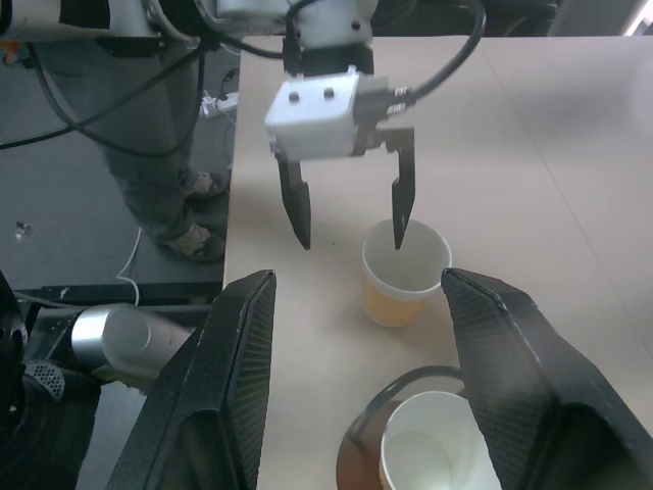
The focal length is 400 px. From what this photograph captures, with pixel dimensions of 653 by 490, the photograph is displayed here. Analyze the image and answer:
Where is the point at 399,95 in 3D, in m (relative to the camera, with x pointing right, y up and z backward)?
(0.040, 0.077, -0.206)

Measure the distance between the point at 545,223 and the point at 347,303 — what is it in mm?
246

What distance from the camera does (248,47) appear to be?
313 mm

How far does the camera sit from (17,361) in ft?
1.076

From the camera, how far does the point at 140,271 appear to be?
3.847 feet

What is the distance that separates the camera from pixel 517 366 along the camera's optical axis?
67 millimetres

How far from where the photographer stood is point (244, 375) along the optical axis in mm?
67

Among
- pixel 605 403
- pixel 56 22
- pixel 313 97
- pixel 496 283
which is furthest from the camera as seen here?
pixel 56 22

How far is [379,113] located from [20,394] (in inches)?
14.09

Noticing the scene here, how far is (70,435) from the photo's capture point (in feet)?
1.197

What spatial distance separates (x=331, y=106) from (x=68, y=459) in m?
0.388

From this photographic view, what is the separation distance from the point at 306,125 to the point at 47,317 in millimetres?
397

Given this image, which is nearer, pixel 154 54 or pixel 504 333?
pixel 504 333

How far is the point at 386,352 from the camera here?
35.5 centimetres

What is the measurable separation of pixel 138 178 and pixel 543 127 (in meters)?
0.802

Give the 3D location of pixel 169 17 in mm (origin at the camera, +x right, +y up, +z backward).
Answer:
(-109, 163, -286)

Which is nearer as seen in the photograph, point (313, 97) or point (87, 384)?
point (313, 97)

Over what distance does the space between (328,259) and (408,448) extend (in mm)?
184

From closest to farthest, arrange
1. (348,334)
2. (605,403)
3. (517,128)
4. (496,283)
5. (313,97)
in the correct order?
1. (605,403)
2. (496,283)
3. (313,97)
4. (348,334)
5. (517,128)

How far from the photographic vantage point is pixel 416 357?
1.158 feet

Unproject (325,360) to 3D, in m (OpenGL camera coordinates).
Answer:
(0.004, -0.101, -0.350)

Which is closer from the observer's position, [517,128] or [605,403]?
[605,403]

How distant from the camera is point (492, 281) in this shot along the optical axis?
87 mm
